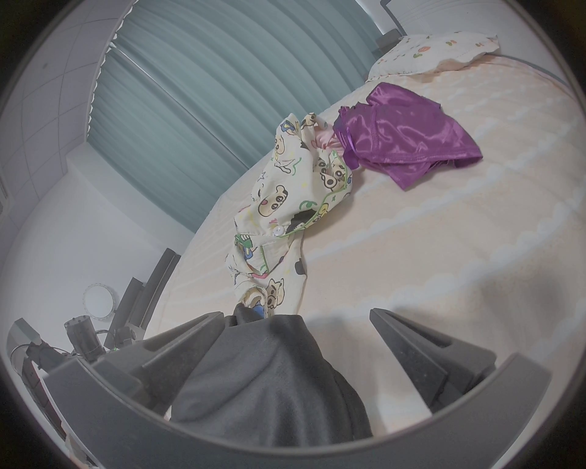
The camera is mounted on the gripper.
### how far the surface at x=322, y=151 from the surface at x=385, y=262
A. 0.305 m B. 0.190 m C. 0.489 m D. 0.118 m
B

### Depth reading at the surface at x=322, y=151?
A. 0.231 m B. 0.399 m
A

### Tell me how far into the scene the surface at x=385, y=262 sits, measured from the camera.
A. 0.074 m B. 0.229 m C. 0.130 m
C

### Quick check: how far is the surface at x=187, y=272 from the surface at x=323, y=108?
A. 1.483 m B. 0.794 m C. 2.771 m
A

### What distance is there between the surface at x=177, y=118 and the surface at x=172, y=125?
A. 0.105 m B. 0.156 m C. 0.071 m
A

### the surface at x=383, y=316 or the surface at x=172, y=125 nearer to camera
A. the surface at x=172, y=125 B. the surface at x=383, y=316
B

### Depth reading at the surface at x=323, y=108?
A. 3.155 m B. 1.849 m C. 1.084 m D. 5.382 m
C

### Is the surface at x=177, y=118 out past 0.6 m from the camera?
A. Yes B. No
A

